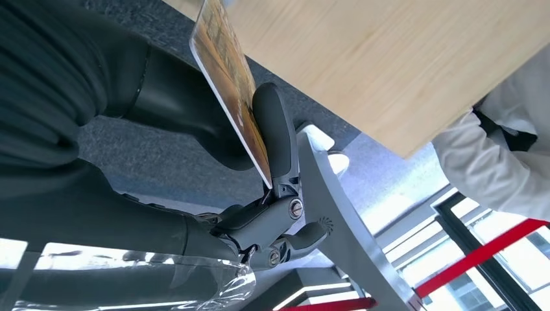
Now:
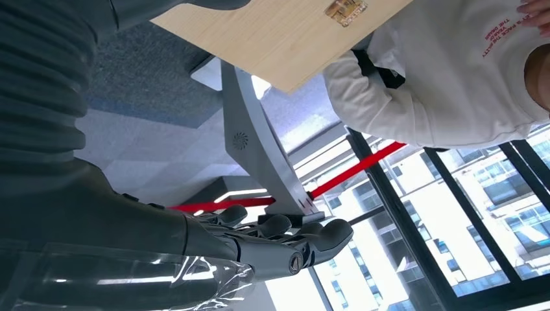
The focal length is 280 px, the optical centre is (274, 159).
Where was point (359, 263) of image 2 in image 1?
out of view
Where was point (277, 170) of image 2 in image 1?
[374, 260]
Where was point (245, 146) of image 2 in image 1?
[330, 232]
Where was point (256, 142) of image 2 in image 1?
[344, 226]
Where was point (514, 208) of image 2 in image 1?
out of view
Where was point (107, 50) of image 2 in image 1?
[192, 142]
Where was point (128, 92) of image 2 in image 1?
[206, 181]
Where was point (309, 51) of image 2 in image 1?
[440, 98]
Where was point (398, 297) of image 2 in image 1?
out of view
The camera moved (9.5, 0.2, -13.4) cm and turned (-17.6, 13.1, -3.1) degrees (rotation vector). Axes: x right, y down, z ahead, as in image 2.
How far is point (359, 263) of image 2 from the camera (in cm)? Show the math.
Match in image 1: out of view, so can't triangulate
Depth ≈ 355.4 cm
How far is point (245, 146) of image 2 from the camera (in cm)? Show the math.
Match in image 1: (330, 232)
Lens distortion: small
Corrected for the turn = (330, 232) rotated by (17.6, -13.1, 3.1) degrees = (263, 145)
Shift in x = 263 − 245 = 18 px
Pixels from centre = 263 − 274 = -11 px
Depth = (focal length × move right − pixels from centre × move ahead) / shift = (280 × 9.5 − (-11) × (-13.4)) / 18 = (2660 − 147.4) / 18 = 2512.6 / 18 = 139.6 cm
